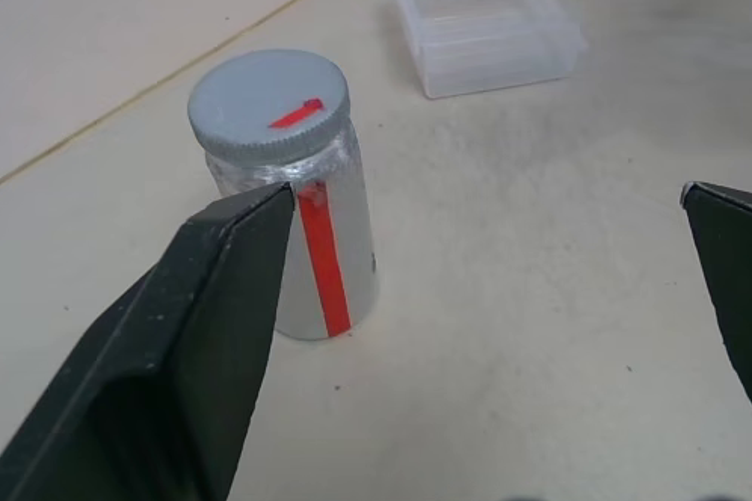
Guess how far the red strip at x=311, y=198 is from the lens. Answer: 18.8 centimetres
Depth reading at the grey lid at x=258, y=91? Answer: 17.8 centimetres
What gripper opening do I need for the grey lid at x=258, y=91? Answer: 4.6 centimetres
